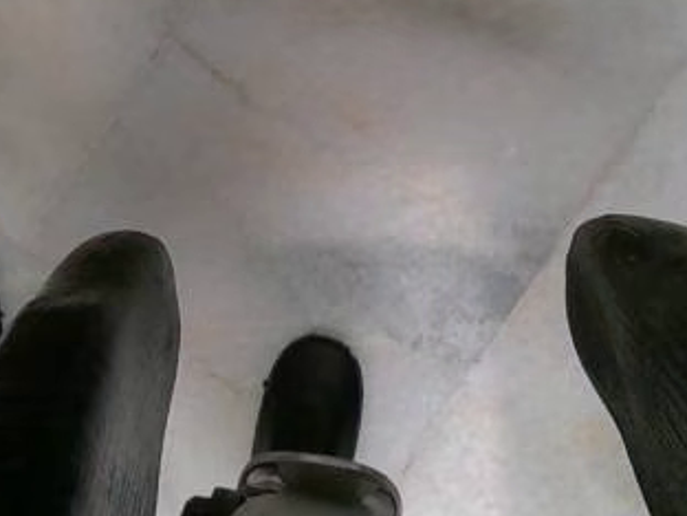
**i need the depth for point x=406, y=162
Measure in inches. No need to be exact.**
~26 in.

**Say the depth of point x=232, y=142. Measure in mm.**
~649 mm.

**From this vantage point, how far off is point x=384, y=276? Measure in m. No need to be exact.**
~0.65 m.

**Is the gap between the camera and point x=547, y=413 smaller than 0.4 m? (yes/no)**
No.

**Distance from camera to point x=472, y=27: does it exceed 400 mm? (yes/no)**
Yes.

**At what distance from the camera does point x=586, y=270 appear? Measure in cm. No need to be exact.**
~10 cm.

